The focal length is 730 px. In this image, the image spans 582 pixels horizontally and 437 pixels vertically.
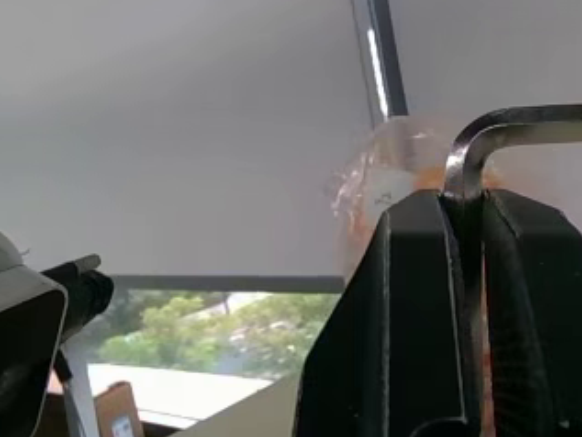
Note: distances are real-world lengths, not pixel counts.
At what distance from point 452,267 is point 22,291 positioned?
3.69 inches

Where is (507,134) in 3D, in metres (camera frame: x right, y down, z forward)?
(0.029, -0.011, 0.095)

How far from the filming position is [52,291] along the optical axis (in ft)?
0.476

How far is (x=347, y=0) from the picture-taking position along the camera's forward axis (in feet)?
2.649

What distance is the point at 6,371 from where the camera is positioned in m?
0.142

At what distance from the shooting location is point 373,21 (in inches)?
31.23

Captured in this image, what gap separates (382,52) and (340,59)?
55 millimetres

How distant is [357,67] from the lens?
2.695 feet

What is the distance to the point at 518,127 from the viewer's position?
9.5 centimetres

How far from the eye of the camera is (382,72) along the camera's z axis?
31.63 inches

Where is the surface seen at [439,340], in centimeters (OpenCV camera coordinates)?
(1.3, 1.1, 6.5)

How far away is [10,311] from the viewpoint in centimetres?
13.6

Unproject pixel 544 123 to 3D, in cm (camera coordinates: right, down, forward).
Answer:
(3.4, -1.3, 9.5)

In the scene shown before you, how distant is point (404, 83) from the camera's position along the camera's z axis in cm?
80.0
